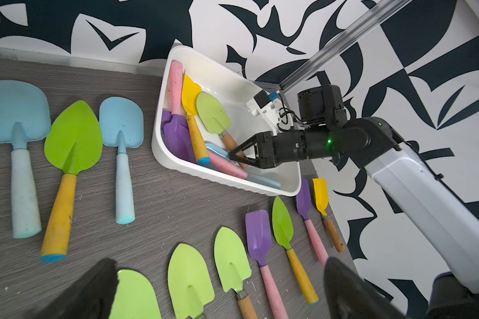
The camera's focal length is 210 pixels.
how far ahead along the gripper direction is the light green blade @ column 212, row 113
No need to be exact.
16 in
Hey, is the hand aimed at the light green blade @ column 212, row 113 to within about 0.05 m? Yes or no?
no
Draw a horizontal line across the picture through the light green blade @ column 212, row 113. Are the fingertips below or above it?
below
